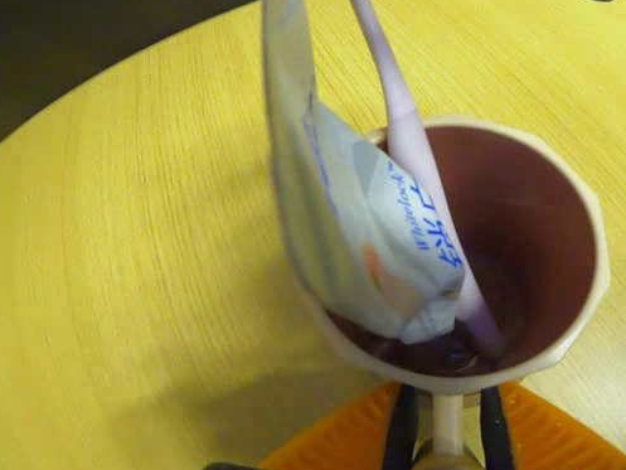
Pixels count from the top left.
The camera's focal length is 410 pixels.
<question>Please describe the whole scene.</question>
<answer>A cup with a dark reddish inside stands on a yellowish wooden table, holding a pale tube with blue lettering and a pale toothbrush-like stick. Orange and black parts of a gripper show at the bottom edge, and the top left corner beyond the table is dark.</answer>
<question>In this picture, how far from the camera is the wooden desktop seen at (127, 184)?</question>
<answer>0.298 m</answer>
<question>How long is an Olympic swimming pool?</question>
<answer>An Olympic swimming pool is 50 metres long.</answer>
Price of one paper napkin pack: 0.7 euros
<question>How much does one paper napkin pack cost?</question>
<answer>0.7 euros</answer>
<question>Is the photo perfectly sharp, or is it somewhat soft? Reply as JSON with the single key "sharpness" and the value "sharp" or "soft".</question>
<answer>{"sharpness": "soft"}</answer>
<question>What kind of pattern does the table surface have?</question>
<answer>Fine wood grain</answer>
